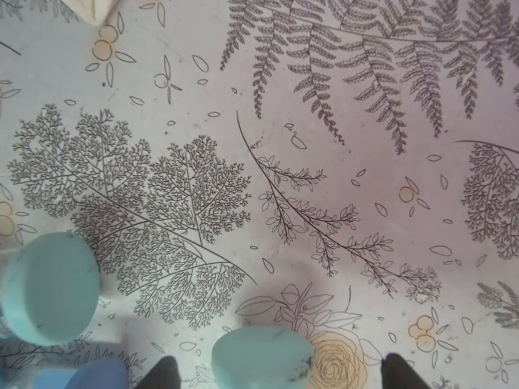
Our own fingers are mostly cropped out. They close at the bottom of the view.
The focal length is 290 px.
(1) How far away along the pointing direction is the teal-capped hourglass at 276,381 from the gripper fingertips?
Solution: 10 mm.
